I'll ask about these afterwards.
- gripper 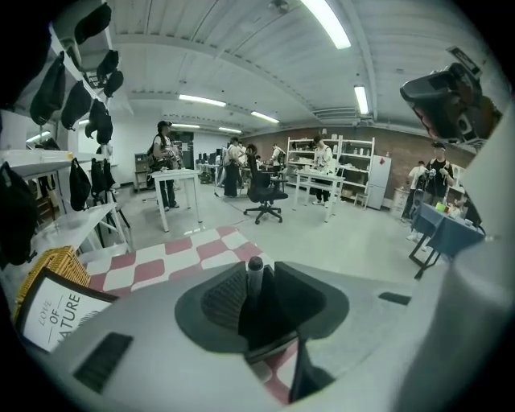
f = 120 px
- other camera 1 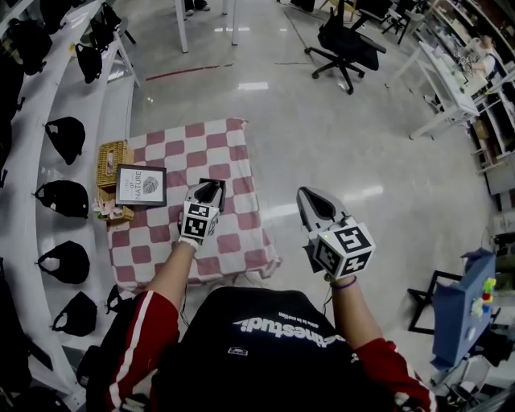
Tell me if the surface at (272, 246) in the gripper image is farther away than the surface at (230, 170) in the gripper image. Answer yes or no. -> no
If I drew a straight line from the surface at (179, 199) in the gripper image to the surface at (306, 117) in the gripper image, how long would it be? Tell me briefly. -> 16.4 ft
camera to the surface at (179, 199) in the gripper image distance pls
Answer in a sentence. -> The camera is 8.4 ft from the surface at (179, 199) in the gripper image.
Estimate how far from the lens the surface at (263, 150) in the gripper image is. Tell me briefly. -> Close to 18.4 ft.
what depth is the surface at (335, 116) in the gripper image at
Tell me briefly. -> Roughly 9.5 ft from the viewpoint.
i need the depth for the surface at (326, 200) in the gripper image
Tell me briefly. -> Roughly 9.3 ft from the viewpoint.
